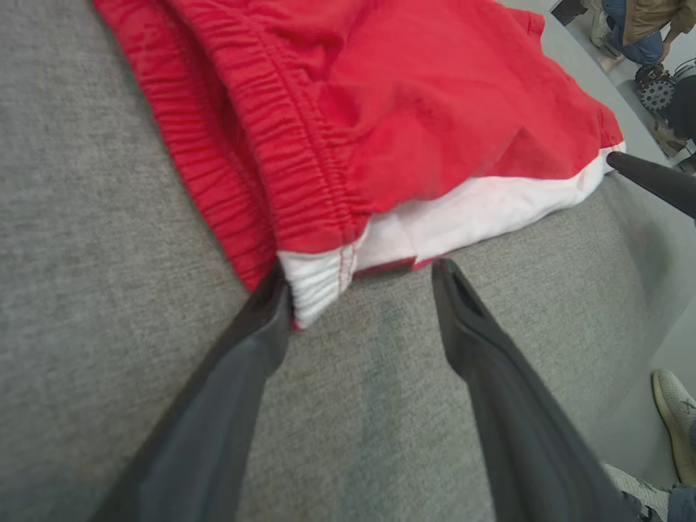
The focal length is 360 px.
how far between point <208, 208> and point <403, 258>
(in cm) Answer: roughly 6.1 centimeters
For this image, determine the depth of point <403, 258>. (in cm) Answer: roughly 11.5 centimeters
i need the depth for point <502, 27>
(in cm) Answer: roughly 22.7 centimeters
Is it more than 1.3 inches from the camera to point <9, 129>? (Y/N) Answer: Y
